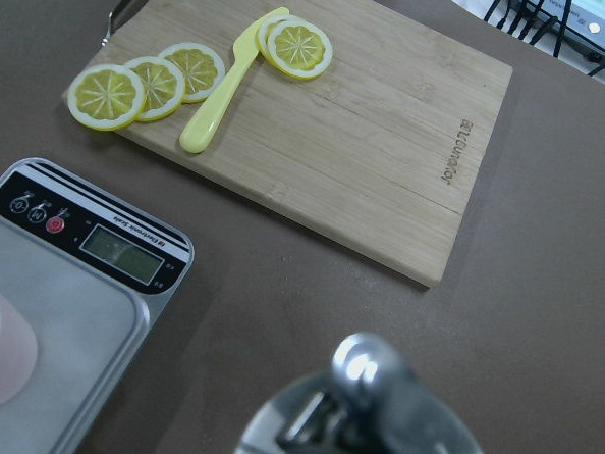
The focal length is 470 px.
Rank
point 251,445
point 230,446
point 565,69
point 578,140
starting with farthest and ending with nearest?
point 565,69
point 578,140
point 230,446
point 251,445

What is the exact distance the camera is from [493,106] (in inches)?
16.98

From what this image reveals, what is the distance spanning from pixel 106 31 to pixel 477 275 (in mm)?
379

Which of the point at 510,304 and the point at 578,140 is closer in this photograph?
the point at 510,304

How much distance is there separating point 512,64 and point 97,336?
1.472 feet

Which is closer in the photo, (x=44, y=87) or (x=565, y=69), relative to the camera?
(x=44, y=87)

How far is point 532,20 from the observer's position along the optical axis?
567 mm

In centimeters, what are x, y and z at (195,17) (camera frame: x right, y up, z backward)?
(-9.4, 18.3, -41.2)

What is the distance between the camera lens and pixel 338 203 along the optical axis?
371 mm

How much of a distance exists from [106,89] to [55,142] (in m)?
0.058

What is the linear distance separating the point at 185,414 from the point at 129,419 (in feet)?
0.118

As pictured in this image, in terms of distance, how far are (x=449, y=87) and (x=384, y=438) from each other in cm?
31.4

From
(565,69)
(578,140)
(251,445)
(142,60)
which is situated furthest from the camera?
(565,69)

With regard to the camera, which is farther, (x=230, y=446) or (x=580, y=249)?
(x=580, y=249)

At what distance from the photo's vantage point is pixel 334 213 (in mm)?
368

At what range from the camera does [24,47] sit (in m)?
0.391

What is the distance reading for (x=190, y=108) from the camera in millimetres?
378

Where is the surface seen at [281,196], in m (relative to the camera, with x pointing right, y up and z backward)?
(-0.016, 0.024, -0.365)

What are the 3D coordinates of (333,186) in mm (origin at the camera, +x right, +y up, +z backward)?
(25, 32, -376)

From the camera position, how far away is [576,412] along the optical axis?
0.360 metres

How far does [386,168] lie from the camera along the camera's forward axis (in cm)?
38.9

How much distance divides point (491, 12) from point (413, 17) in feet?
0.410

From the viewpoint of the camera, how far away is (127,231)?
0.330 metres
